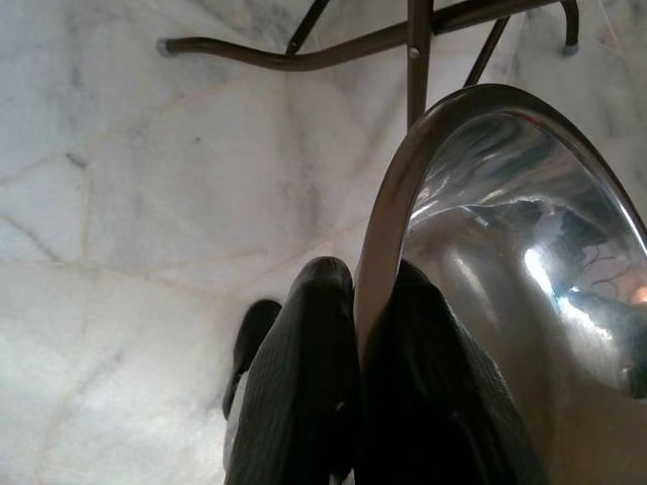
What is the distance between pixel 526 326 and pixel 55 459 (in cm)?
67.8

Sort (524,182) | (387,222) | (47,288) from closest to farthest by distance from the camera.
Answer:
(387,222)
(524,182)
(47,288)

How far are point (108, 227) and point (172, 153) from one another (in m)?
0.150

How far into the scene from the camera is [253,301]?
65.6 centimetres

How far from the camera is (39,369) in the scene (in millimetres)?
588

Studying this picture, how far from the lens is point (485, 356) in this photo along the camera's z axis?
0.066 m

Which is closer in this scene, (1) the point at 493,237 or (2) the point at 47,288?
(1) the point at 493,237

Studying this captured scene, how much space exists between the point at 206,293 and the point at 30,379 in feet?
0.875

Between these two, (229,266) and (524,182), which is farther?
(229,266)

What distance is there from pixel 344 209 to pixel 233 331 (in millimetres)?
271

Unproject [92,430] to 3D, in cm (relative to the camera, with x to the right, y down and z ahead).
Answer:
(-33.8, 26.8, 59.6)

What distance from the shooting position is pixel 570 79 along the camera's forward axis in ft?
2.816

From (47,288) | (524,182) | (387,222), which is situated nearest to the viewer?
(387,222)

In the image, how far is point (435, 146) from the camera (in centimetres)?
9.2

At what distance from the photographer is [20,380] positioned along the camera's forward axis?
0.582m

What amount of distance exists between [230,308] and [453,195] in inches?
21.60

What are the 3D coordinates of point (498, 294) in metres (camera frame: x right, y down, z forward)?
(0.072, 0.020, 0.171)

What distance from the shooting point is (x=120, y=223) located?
627mm

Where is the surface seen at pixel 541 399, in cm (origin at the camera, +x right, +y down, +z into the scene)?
(8.8, 6.3, 16.7)

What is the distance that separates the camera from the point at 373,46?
45.1 centimetres

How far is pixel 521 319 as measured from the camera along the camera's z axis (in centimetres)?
17.4

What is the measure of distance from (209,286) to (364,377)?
607 mm

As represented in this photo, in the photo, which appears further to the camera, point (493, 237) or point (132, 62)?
point (132, 62)
